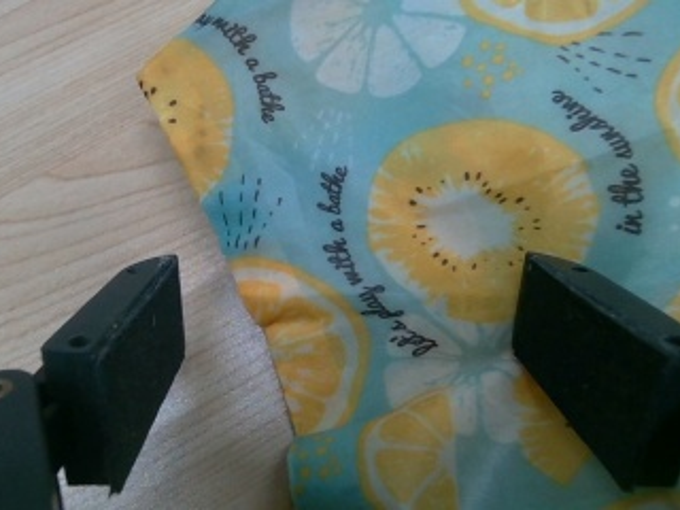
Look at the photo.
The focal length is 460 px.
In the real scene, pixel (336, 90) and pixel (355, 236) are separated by 1.4 in, point to point.
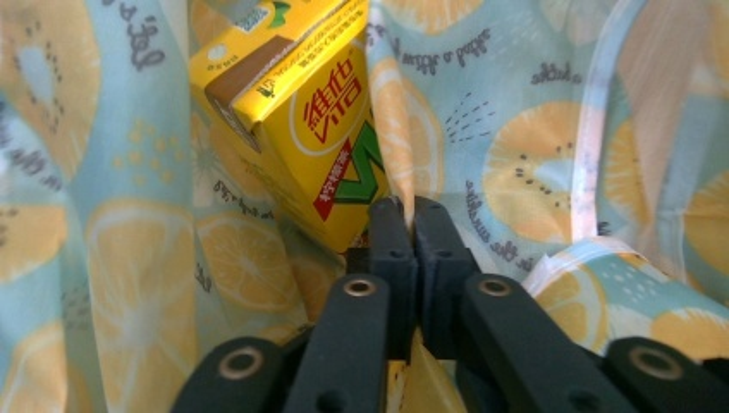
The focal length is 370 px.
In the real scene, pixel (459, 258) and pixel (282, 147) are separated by 2.2 in, point to point.
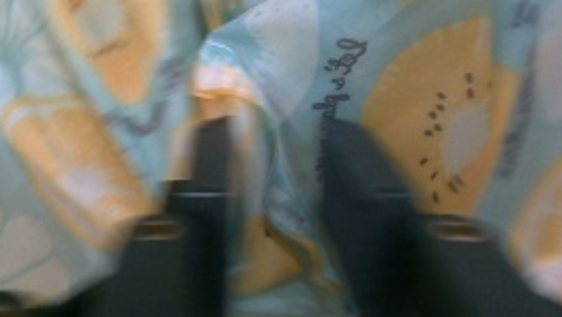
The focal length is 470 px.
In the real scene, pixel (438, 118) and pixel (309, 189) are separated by 1.3 in, point to point.
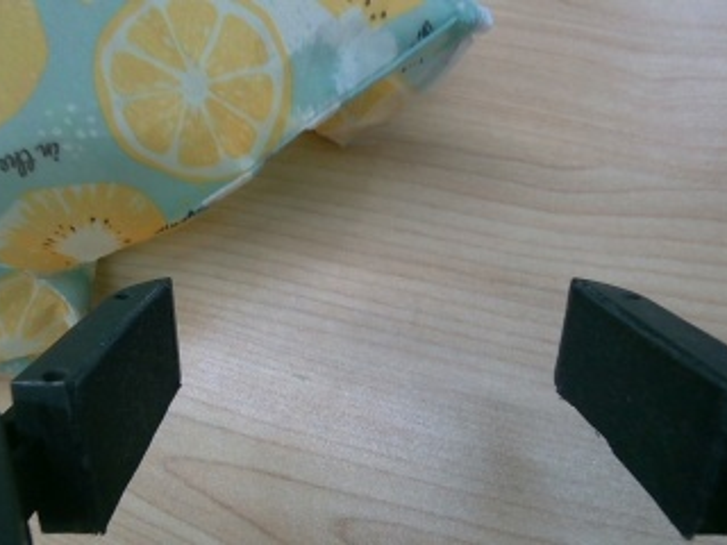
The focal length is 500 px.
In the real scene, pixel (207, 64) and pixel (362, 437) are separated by 4.2 in, point to point.
